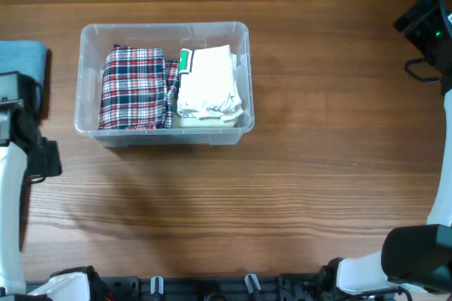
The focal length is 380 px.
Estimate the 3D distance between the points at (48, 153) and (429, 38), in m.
0.648
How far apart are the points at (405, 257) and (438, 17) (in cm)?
38.6
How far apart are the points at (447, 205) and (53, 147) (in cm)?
60.3
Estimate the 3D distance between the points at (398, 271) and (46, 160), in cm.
54.9
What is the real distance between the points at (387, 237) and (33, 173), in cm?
54.7
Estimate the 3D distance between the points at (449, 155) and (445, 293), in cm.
16.8
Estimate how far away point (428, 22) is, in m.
0.600
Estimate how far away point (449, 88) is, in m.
0.478
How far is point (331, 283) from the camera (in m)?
0.698
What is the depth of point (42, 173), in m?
0.644
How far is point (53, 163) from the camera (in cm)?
67.7
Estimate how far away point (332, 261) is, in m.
0.724
